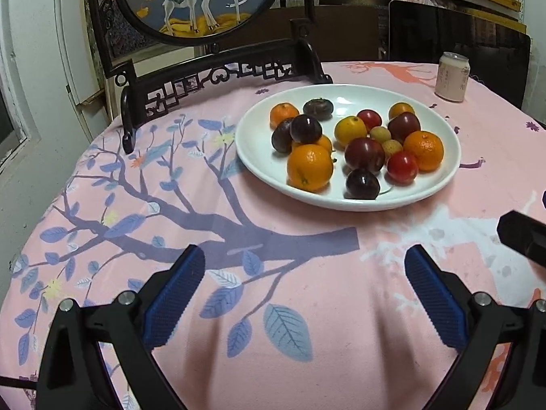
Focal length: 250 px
Query: Trimming the picture from its left side, which would disappear sooner: the red tomato at column 401, row 165 or the dark cherry at column 304, row 127?
Result: The dark cherry.
Query: If the image were flipped left-to-right, on which side of the drink can at column 452, row 76 would the dark cherry at column 304, row 127 be, right or left?
Result: Right.
Query: At the same range, which of the drink can at column 452, row 76 or the red tomato at column 401, row 165 would return fewer points to a depth camera?
Result: The red tomato.
Query: If y counts upward from the bottom of the image, does min(y of the red tomato at column 401, row 165, y of the drink can at column 452, row 76) equal the y of the red tomato at column 401, row 165?
Result: Yes.
Query: Suppose a laser rangefinder on the camera measures both. Which reflection returns sooner, the drink can at column 452, row 76 or the dark cherry at column 304, row 127?
Result: The dark cherry.
